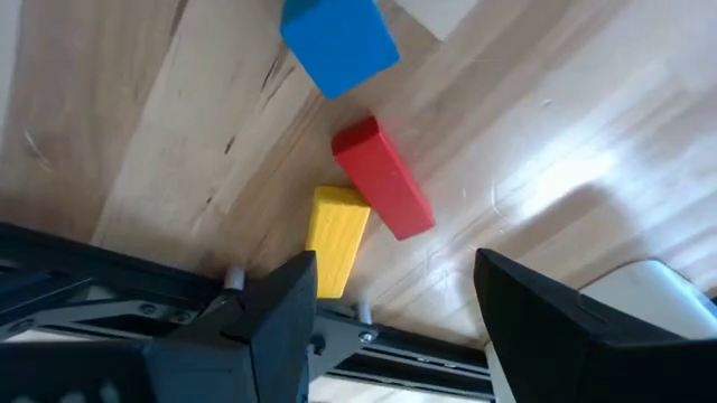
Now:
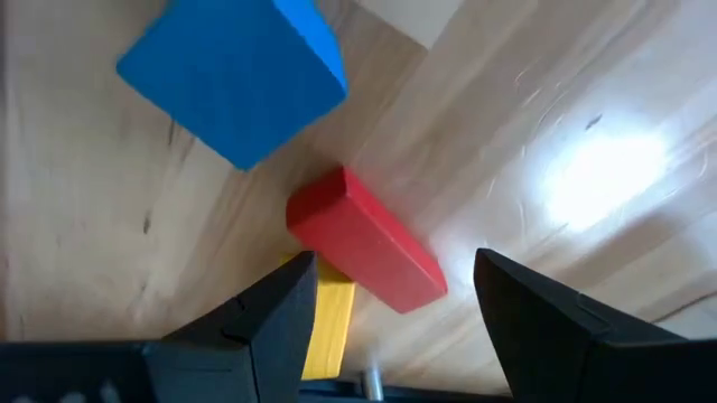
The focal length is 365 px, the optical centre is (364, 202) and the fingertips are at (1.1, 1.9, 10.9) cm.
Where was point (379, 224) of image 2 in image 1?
[396, 160]
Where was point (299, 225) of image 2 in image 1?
[342, 153]
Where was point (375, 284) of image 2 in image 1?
[385, 211]
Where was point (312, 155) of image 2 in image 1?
[355, 106]
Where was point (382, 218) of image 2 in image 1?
[398, 158]
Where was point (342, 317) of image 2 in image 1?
[356, 238]
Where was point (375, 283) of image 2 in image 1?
[385, 210]
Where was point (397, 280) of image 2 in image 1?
[400, 210]
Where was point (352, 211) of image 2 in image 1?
[380, 147]
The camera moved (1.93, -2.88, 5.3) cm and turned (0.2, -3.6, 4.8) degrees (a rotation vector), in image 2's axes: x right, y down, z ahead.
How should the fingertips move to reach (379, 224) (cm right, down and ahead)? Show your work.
In image 1: (396, 160)
Lens distortion: small
Corrected for the turn = (396, 160) rotated by (-0.2, 3.6, -4.8) degrees = (416, 157)
Disparity in y = 157 - 224 = -67 px
Pixels from centre = 157 - 202 = -45 px
Depth = (focal length * move down - pixels from centre * move ahead) / disparity = (365 * (-2.88) - (-45) * 5.3) / (-67) = (-1051.2 - (-238.5)) / (-67) = -812.7 / (-67) = 12.1 cm
Right of the camera = (x - centre x) * depth / focal length = (379 - 364) * 12.1 / 365 = 0.5 cm
Down from the camera = (y - centre y) * depth / focal length = (224 - 202) * 12.1 / 365 = 0.7 cm
Offset = (right, down, depth) - fingertips = (0.5, 0.7, 12.1) - (1.1, 1.9, 10.9) = (-0.6, -1.2, 1.2) cm
Is that point where the fingertips would close? no
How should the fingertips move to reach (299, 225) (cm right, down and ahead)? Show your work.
In image 1: (342, 153)
Lens distortion: small
Corrected for the turn = (342, 153) rotated by (-0.2, 3.6, -4.8) degrees = (361, 155)
Disparity in y = 155 - 225 = -70 px
Pixels from centre = 155 - 202 = -47 px
Depth = (focal length * move down - pixels from centre * move ahead) / disparity = (365 * (-2.88) - (-47) * 5.3) / (-70) = (-1051.2 - (-249.1)) / (-70) = -802.1 / (-70) = 11.5 cm
Right of the camera = (x - centre x) * depth / focal length = (299 - 364) * 11.5 / 365 = -2.0 cm
Down from the camera = (y - centre y) * depth / focal length = (225 - 202) * 11.5 / 365 = 0.7 cm
Offset = (right, down, depth) - fingertips = (-2.0, 0.7, 11.5) - (1.1, 1.9, 10.9) = (-3.1, -1.2, 0.6) cm
Is that point where the fingertips would close? maybe
